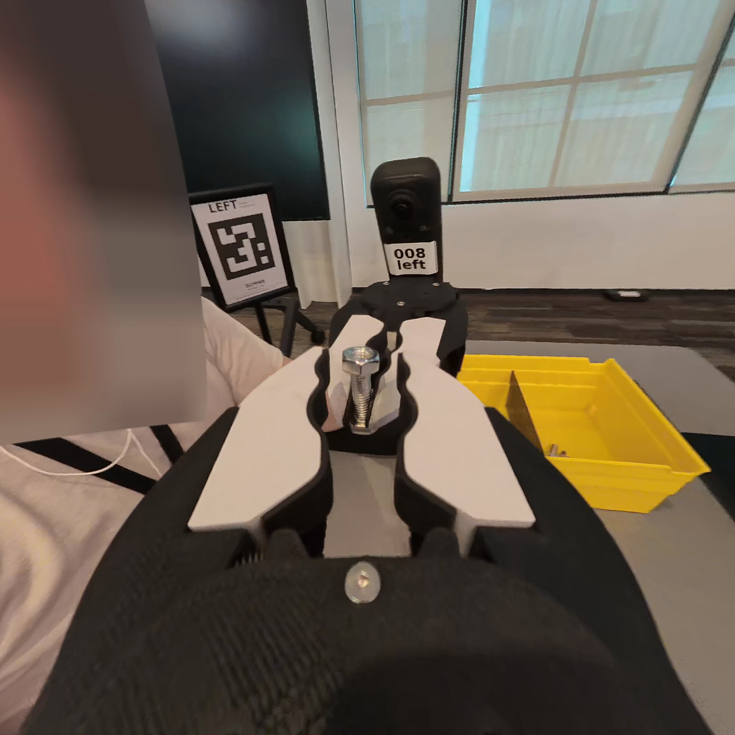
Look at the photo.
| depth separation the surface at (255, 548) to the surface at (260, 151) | 1.19m |
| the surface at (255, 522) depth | 0.06m |
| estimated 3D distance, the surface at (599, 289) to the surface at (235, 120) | 2.95m |
